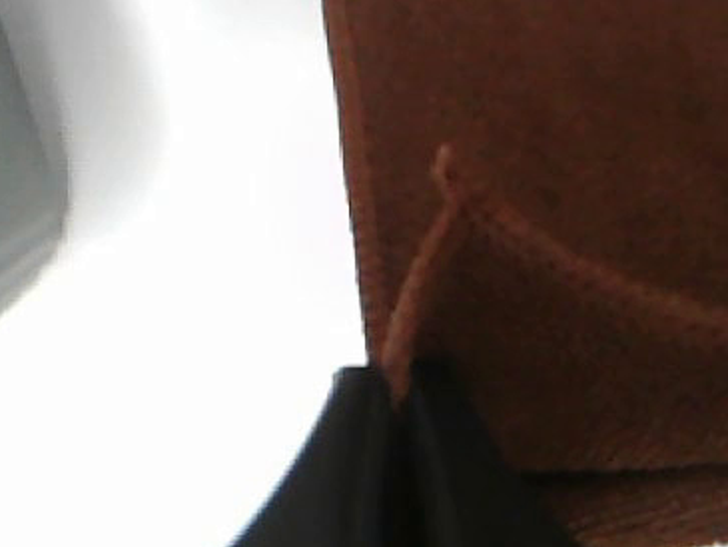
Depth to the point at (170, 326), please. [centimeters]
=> 33.2 cm.
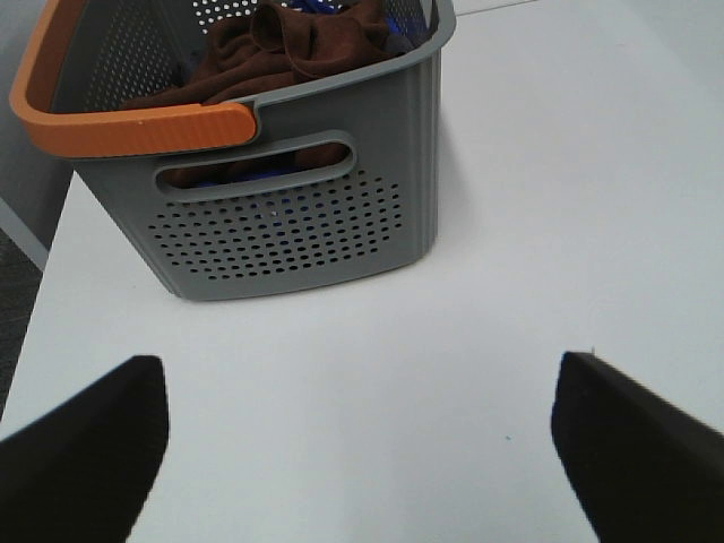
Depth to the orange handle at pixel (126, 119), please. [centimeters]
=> 29.6 cm.
